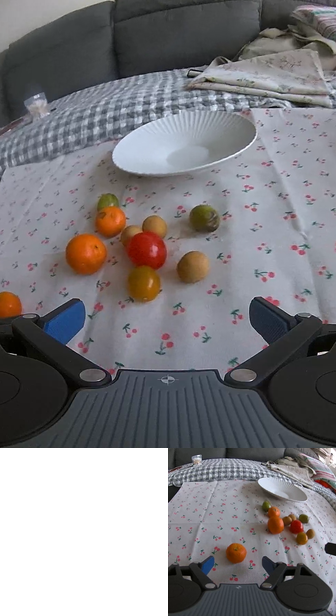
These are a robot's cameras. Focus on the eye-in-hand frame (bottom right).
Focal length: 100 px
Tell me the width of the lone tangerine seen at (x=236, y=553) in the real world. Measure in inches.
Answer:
1.4 in.
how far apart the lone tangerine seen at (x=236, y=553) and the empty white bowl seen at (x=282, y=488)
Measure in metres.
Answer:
0.377 m.
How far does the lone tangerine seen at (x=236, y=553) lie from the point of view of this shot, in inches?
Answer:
6.2 in.
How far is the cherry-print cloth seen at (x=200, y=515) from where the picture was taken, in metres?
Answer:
0.250 m.
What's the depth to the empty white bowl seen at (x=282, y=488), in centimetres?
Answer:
36.8 cm.
